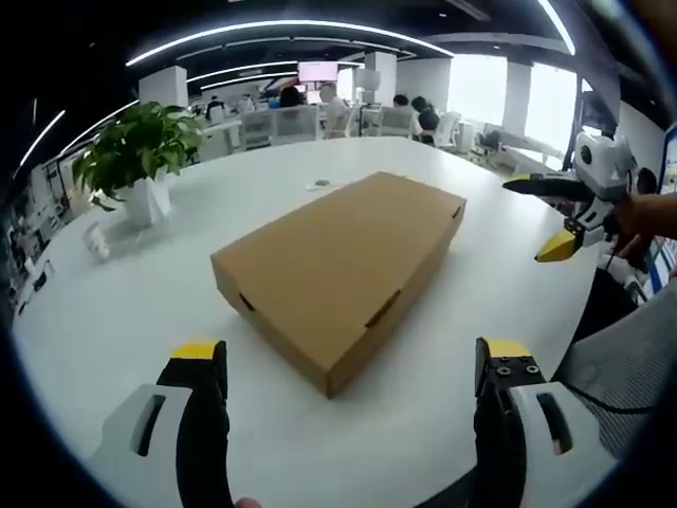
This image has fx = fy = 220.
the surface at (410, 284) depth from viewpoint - 0.18 meters
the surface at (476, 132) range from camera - 3.68 meters
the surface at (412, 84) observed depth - 4.90 meters
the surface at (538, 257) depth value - 0.16 meters
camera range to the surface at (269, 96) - 5.22 meters
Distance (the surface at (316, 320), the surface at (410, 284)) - 0.09 meters
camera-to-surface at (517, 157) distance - 1.64 meters
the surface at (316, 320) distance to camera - 0.14 meters
